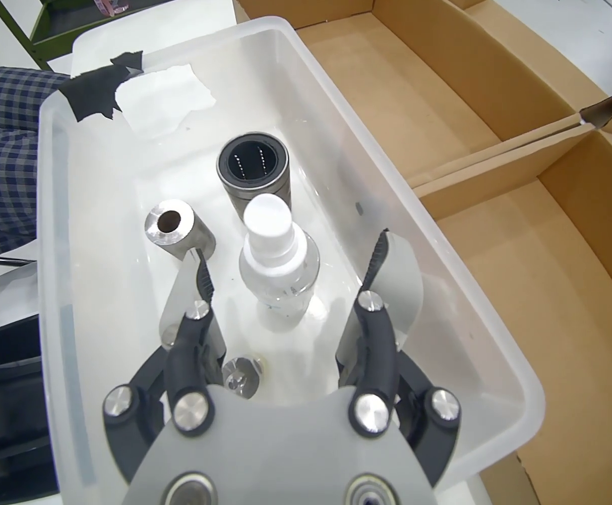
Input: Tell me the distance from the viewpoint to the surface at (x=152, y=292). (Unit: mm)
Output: 197 mm.
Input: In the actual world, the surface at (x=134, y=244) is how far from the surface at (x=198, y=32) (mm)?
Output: 342 mm.
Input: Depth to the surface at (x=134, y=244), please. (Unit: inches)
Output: 8.1 in.
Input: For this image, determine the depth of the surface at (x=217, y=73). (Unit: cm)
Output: 18.5 cm.
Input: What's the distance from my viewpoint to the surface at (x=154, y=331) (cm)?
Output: 18.6 cm.
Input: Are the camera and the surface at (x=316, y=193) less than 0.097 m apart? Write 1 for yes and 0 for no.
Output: 0
